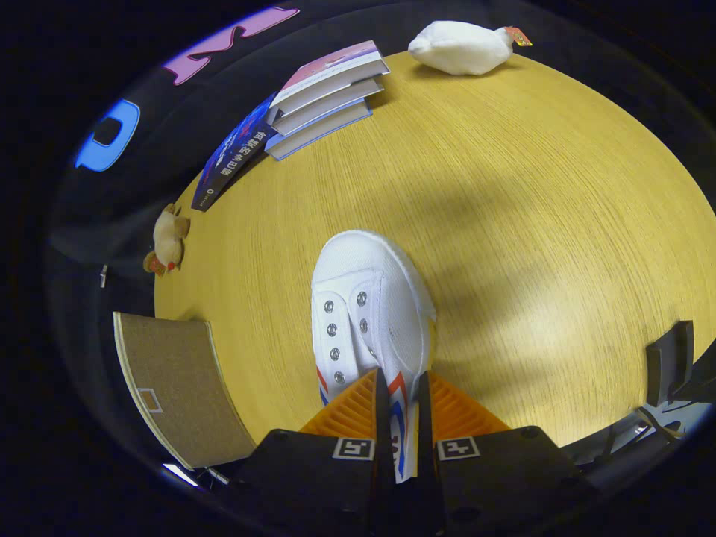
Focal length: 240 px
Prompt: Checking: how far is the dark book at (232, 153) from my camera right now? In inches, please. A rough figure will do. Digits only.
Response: 13

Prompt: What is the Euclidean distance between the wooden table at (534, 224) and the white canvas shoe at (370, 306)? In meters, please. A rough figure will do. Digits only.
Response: 0.14

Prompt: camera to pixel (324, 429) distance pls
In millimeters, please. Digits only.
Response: 79

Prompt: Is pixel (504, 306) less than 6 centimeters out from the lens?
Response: no

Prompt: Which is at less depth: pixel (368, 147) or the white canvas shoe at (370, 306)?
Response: white canvas shoe at (370, 306)

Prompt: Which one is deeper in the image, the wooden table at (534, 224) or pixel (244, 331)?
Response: pixel (244, 331)

